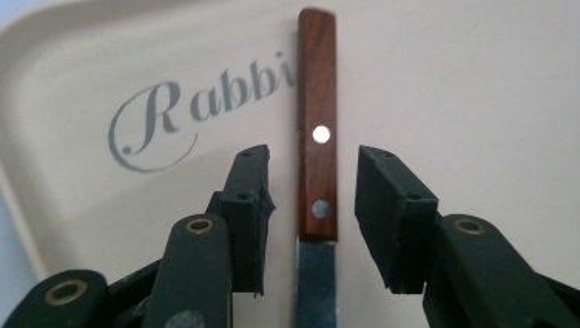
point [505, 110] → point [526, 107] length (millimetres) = 15
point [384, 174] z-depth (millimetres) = 82
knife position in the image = [316, 130]
